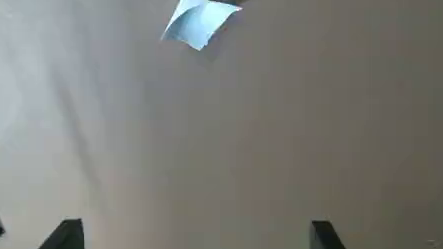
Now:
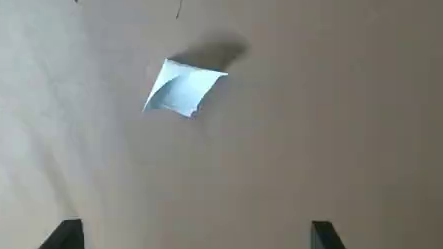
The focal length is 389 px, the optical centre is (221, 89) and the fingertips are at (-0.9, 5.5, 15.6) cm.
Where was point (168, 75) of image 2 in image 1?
[187, 5]
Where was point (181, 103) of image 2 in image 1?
[194, 36]
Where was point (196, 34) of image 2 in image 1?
out of view
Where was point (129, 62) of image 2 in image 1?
out of view
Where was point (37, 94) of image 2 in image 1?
[58, 21]
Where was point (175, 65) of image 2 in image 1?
out of view
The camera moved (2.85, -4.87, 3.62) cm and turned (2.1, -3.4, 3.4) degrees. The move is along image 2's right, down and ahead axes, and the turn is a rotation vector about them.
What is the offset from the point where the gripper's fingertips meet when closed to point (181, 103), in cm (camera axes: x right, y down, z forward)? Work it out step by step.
Match in image 1: (194, 36)
Lens distortion: small
With the camera's turn undone = (194, 36) rotated by (-2.1, 3.4, -3.4) degrees = (215, 52)
Parallax in y = 52 - 103 = -51 px
Pixels from centre = 52 - 89 = -37 px
Depth = (focal length * move down - pixels from centre * move ahead) / parallax = (389 * (-4.87) - (-37) * 3.62) / (-51) = (-1894.43 - (-133.94)) / (-51) = -1760.49 / (-51) = 34.5 cm
Right of the camera = (x - centre x) * depth / focal length = (181 - 221) * 34.5 / 389 = -3.5 cm
Down from the camera = (y - centre y) * depth / focal length = (103 - 89) * 34.5 / 389 = 1.2 cm
From the fingertips = (right, down, depth) - fingertips = (-3.5, 1.2, 34.5) - (-0.9, 5.5, 15.6) = (-2.6, -4.3, 18.9) cm
Between the fingers? no
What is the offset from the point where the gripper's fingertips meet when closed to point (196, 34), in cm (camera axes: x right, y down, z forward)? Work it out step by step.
Match in image 1: out of view, so can't triangulate
Depth by eye ~ 32.7 cm
Right of the camera = (x - centre x) * depth / focal length = (196 - 221) * 32.7 / 389 = -2.1 cm
Down from the camera = (y - centre y) * depth / focal length = (34 - 89) * 32.7 / 389 = -4.6 cm
From the fingertips = (right, down, depth) - fingertips = (-2.1, -4.6, 32.7) - (-0.9, 5.5, 15.6) = (-1.2, -10.1, 17.1) cm
Between the fingers? no
